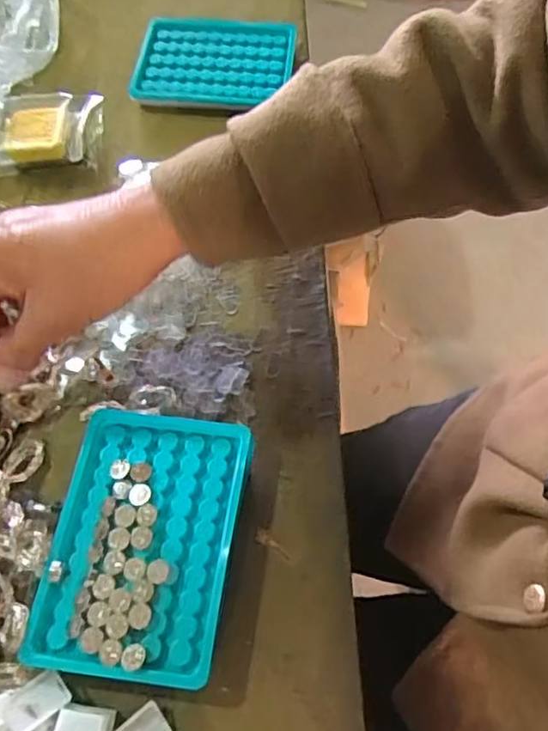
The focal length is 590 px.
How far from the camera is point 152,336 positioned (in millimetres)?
402

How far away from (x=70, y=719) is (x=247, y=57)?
0.468m

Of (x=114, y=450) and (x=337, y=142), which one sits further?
(x=114, y=450)

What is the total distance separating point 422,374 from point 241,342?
776 millimetres

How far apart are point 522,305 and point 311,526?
2.924ft

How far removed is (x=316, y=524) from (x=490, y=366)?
2.819ft

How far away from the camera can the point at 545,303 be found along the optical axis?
1080 mm

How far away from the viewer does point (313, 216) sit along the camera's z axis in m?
0.298

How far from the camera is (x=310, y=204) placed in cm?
29.2

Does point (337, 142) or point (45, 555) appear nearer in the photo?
point (337, 142)

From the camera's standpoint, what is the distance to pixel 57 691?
1.048ft

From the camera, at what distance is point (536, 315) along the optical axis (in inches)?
43.06

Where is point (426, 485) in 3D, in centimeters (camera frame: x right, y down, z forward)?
(12.9, 9.9, 49.9)

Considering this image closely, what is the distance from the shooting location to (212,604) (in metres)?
0.327

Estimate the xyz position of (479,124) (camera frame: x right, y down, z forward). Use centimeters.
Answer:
(10.3, -12.1, 27.9)

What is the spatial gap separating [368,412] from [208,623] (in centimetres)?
76.8

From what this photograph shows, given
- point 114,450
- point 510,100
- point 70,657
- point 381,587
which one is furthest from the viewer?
point 381,587

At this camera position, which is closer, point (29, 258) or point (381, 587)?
point (29, 258)

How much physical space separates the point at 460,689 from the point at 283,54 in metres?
0.509

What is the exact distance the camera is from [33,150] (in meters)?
0.425

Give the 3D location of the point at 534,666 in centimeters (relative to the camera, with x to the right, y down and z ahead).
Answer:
(15.6, 17.8, 36.1)

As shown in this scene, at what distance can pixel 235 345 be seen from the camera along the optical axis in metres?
0.398

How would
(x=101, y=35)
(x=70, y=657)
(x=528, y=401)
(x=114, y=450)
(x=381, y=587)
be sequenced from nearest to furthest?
(x=70, y=657) → (x=114, y=450) → (x=528, y=401) → (x=101, y=35) → (x=381, y=587)
